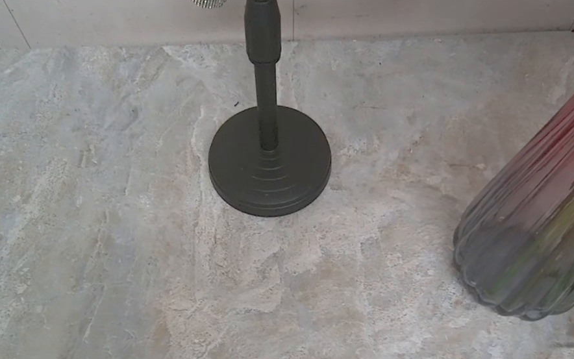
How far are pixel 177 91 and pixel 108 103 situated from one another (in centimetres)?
6.9

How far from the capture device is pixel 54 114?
1.499 ft

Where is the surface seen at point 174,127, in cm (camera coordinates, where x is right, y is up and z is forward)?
(-11.1, 4.3, 44.4)

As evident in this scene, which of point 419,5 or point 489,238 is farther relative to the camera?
point 419,5

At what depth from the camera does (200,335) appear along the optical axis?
1.059ft

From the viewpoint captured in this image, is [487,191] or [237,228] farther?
[237,228]

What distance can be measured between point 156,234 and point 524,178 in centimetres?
28.5

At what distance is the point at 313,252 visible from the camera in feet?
1.19

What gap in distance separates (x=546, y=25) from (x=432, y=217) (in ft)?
0.99

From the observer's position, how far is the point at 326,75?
1.590 ft

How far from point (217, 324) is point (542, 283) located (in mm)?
235

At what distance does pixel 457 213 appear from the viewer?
0.38 m

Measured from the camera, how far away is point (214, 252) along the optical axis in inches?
14.35

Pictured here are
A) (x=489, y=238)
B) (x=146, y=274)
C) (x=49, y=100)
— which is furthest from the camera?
(x=49, y=100)

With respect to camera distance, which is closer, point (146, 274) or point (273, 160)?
point (146, 274)

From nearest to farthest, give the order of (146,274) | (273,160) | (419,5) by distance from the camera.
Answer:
(146,274) < (273,160) < (419,5)

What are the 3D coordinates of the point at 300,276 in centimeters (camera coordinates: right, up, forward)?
(1.1, -7.7, 35.1)

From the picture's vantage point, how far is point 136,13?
1.680 feet

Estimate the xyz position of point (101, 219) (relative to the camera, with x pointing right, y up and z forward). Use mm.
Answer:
(-162, -35, 385)

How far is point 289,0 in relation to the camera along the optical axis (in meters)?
0.51

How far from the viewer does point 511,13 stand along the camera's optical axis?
52.7 cm

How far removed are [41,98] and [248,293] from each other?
0.985 ft

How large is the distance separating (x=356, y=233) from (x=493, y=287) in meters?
0.12
